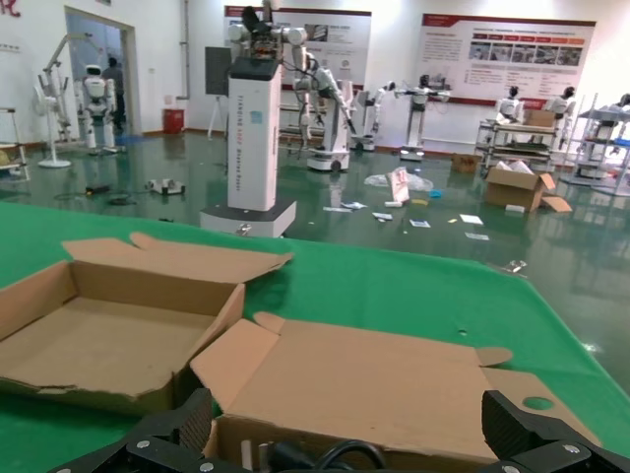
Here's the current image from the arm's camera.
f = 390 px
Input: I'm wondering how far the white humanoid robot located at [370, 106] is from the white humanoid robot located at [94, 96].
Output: 4.247 meters.
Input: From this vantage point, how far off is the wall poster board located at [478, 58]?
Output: 6.199 meters.
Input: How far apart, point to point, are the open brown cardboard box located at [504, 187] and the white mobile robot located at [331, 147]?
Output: 2.479 meters.
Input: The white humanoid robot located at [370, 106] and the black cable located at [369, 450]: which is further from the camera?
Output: The white humanoid robot.
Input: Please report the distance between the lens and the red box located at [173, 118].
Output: 7.102 meters.
